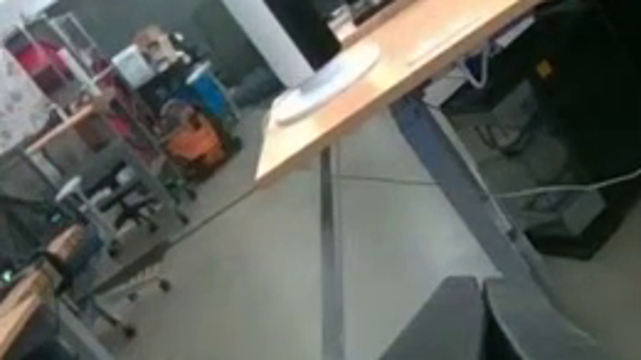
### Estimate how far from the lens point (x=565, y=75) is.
79.7 in

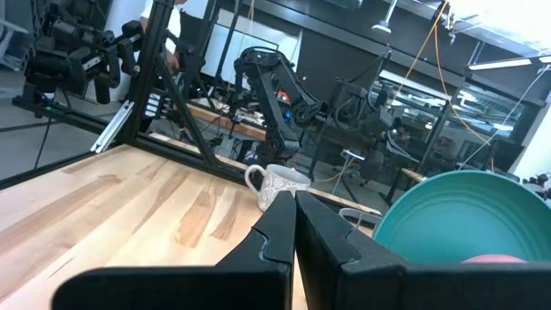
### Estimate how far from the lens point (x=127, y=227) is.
16.7 in

